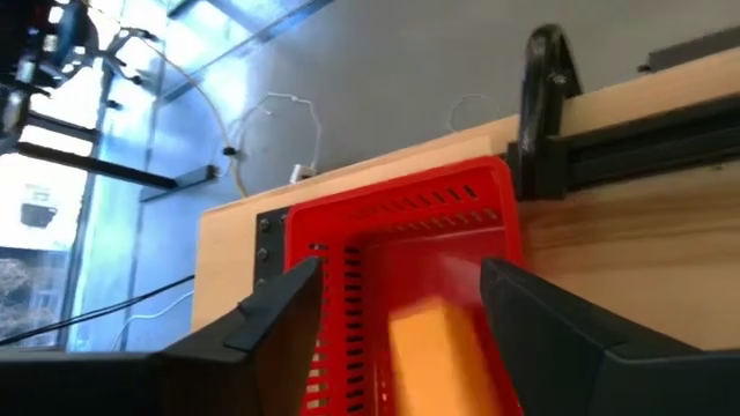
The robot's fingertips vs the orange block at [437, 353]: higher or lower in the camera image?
higher

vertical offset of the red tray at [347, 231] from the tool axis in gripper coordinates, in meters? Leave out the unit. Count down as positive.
+0.024

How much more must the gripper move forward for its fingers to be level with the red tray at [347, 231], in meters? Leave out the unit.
0.090

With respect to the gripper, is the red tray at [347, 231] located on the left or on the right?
left

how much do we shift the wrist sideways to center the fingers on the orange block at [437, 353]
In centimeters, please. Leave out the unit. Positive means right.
+1.9

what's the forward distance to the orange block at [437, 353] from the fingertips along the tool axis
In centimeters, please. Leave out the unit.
4.1

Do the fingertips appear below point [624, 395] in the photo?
no

